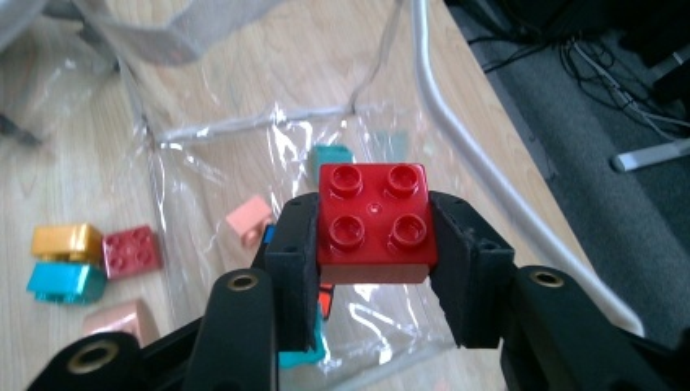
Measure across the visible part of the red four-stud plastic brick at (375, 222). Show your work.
Actual size ≈ 3.5 cm
Opposite edges: (374, 164), (378, 283)
Apparent size = √((378 - 374)² + (283 - 164)²) = 119 px
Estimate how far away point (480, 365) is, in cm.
30.2
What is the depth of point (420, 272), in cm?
9.1
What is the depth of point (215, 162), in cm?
31.1
